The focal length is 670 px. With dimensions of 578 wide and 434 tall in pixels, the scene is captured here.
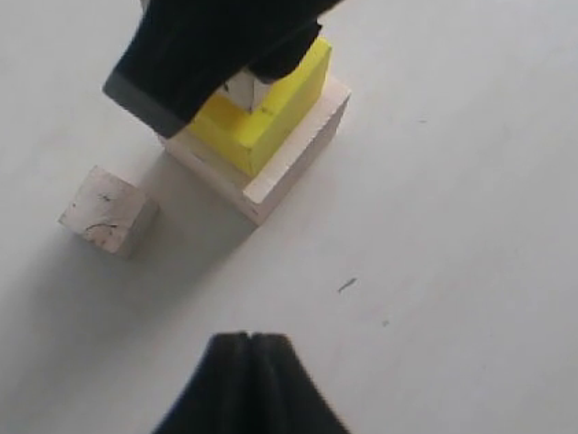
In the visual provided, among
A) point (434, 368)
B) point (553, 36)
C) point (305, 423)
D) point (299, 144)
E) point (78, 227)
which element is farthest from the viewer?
point (553, 36)

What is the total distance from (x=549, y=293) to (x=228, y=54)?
1.053 ft

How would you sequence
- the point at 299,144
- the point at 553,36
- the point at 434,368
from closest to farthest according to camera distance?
the point at 299,144
the point at 434,368
the point at 553,36

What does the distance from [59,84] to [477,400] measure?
0.325 m

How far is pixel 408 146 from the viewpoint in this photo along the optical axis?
0.434 metres

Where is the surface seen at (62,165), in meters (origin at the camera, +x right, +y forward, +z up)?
(-0.145, 0.425, 0.033)

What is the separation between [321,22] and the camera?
1.461 ft

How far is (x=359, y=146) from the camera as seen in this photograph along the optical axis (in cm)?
43.3

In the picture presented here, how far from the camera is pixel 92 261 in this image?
41.6 cm

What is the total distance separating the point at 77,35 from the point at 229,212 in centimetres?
15.6

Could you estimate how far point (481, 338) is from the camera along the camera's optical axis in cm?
41.7

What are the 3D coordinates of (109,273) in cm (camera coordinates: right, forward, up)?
(-11.2, 41.5, -3.5)

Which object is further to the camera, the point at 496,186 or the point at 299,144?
the point at 496,186

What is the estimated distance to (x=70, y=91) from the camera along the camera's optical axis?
43.2 cm

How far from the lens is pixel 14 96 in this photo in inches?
16.95

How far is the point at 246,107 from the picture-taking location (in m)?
0.269

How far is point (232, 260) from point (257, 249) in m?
0.017

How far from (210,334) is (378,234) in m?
0.121

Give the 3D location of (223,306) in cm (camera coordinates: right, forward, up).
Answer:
(-4.1, 41.4, -5.5)

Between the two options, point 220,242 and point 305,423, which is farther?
point 220,242

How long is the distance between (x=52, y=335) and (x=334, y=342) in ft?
0.563

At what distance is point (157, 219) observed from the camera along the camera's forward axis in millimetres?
421

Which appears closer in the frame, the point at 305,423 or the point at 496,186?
the point at 305,423
